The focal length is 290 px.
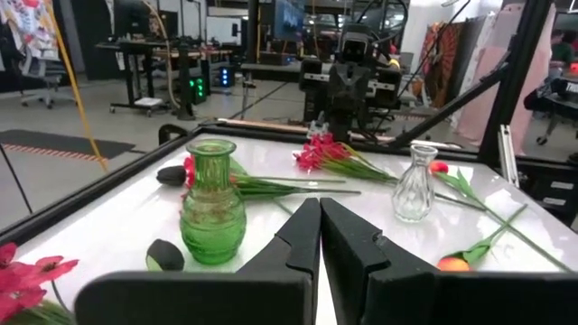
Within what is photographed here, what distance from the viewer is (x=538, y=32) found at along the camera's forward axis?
1.961 feet

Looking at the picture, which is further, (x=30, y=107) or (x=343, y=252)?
(x=30, y=107)

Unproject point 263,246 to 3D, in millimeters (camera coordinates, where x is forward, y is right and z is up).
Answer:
(372, -36, -102)

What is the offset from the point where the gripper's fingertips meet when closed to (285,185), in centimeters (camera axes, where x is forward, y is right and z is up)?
(38.2, -1.9, -1.5)

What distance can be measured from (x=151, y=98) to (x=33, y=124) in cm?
147.7

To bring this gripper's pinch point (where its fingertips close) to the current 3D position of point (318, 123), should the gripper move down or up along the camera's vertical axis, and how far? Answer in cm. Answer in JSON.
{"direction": "up", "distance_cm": 13.2}

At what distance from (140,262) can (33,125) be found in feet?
14.02

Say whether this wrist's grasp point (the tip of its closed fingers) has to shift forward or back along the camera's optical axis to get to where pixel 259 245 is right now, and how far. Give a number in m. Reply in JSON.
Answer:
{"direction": "forward", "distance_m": 0.263}

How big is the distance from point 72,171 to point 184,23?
371.1 centimetres

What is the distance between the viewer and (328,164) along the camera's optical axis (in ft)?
1.98

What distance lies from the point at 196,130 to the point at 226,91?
5.44 meters

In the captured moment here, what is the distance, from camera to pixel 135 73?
14.315 ft

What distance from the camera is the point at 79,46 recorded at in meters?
5.13

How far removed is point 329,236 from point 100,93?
618.0cm

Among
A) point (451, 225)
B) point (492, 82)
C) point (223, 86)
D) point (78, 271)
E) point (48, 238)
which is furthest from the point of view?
point (223, 86)

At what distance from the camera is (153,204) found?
1.444 ft

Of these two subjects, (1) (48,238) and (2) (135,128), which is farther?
(2) (135,128)

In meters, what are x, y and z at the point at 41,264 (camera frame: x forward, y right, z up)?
(0.244, -0.211, -0.084)

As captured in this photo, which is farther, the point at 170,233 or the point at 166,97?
the point at 166,97

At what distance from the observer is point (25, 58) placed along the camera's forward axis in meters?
4.32

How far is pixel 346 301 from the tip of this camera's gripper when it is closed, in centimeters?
3.7

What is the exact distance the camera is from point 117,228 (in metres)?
0.38

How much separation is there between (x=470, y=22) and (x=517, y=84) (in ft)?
14.85

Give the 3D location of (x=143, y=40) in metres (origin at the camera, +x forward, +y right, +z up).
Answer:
(3.993, -2.038, 1.724)

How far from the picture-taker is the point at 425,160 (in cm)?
41.2

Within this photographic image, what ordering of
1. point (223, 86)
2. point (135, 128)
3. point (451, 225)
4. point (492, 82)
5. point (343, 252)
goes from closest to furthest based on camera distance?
point (343, 252)
point (451, 225)
point (492, 82)
point (135, 128)
point (223, 86)

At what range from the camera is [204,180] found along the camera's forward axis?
297 mm
